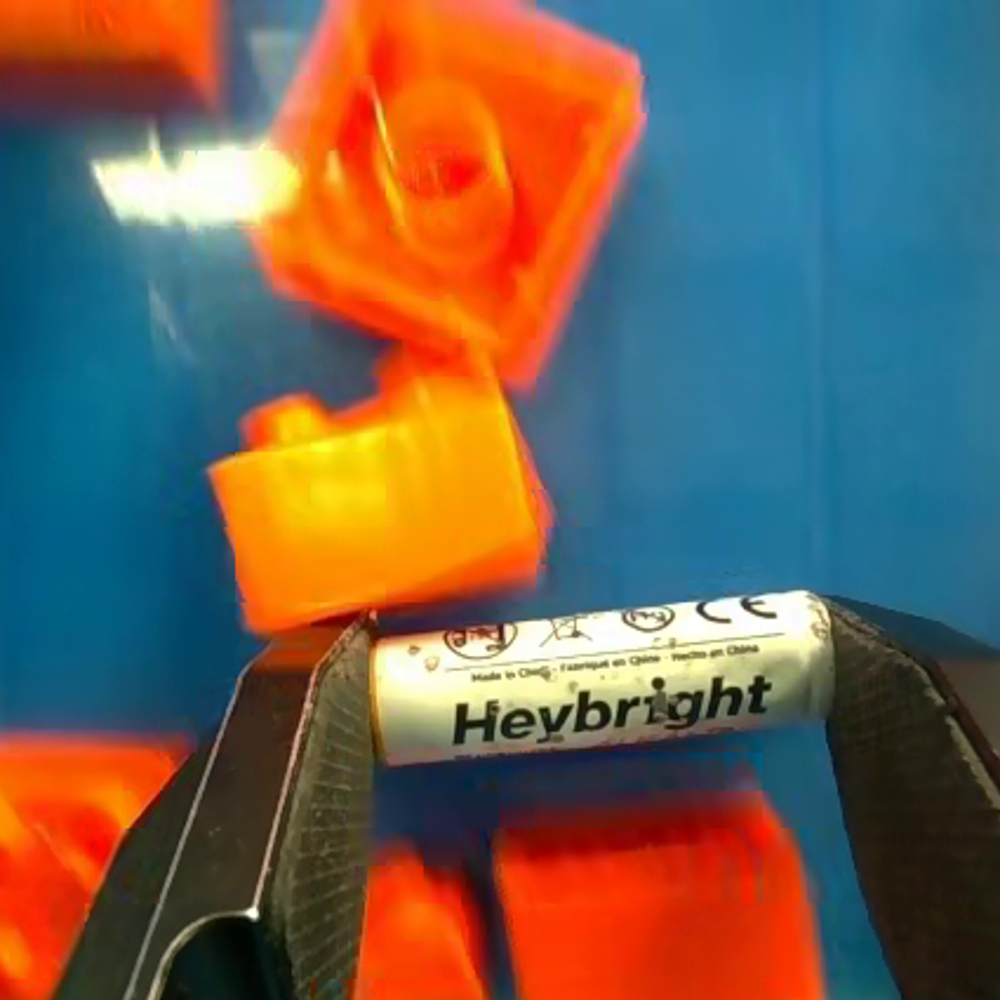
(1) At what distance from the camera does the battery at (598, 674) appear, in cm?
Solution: 10
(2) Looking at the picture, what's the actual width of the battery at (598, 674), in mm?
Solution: 14
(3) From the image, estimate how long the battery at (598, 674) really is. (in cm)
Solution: 5
